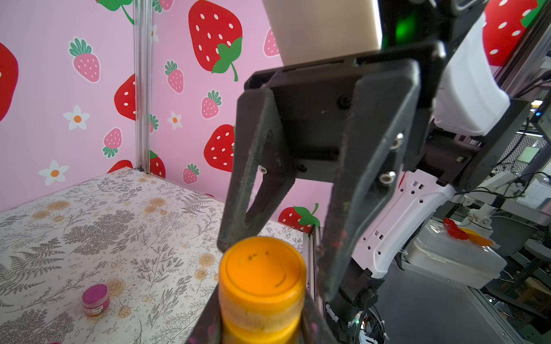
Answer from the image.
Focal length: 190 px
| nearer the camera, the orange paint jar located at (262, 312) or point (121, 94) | The orange paint jar located at (262, 312) |
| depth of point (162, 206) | 58 centimetres |
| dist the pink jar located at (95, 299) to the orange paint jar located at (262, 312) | 40 centimetres |
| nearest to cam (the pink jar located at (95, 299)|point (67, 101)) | The pink jar located at (95, 299) |
